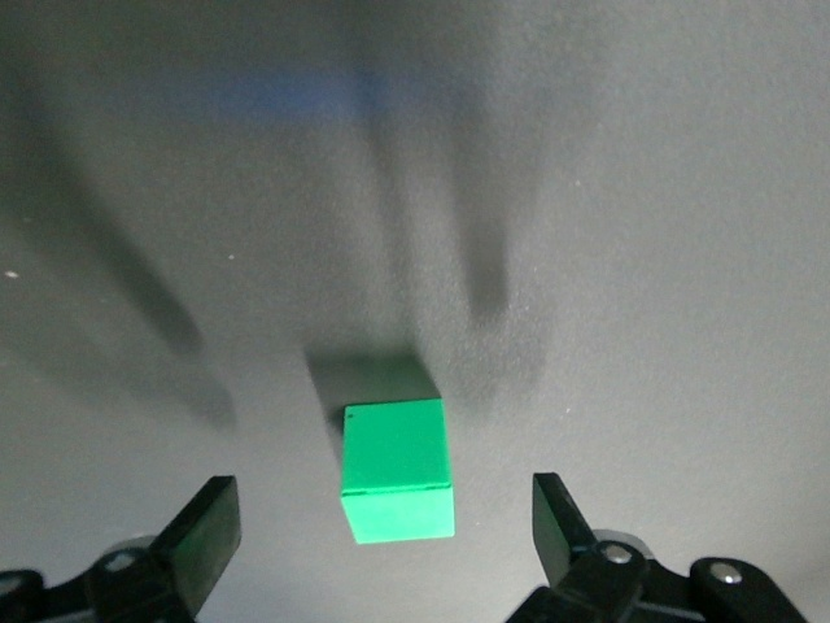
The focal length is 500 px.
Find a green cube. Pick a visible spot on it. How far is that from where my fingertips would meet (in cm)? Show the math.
Where the fingertips would meet: at (387, 507), depth ~ 16.4 cm
Green cube: at (396, 493), depth ~ 15.4 cm
Ahead = object depth - fingertip depth = 15.4 - 16.4 = -1.0 cm
Right of the fingertips ~ 0.3 cm
Down from the fingertips ~ -0.8 cm
Straight-line distance = sqrt(ahead**2 + right**2 + down**2) = sqrt((-1.0)**2 + 0.3**2 + (-0.8)**2) = 1.3 cm
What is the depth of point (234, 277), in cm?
13.4
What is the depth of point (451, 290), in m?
0.142
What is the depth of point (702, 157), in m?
0.117
